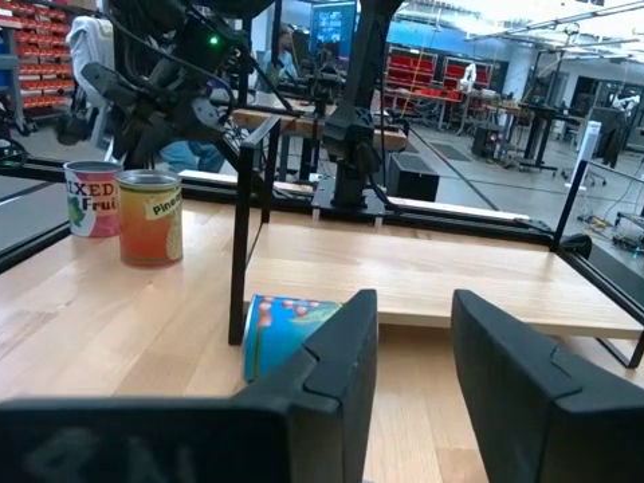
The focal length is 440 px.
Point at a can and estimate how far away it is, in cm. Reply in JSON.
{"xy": [150, 188], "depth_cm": 45.9}
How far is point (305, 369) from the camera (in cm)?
6.6
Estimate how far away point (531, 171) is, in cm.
401.4
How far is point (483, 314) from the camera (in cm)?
8.9
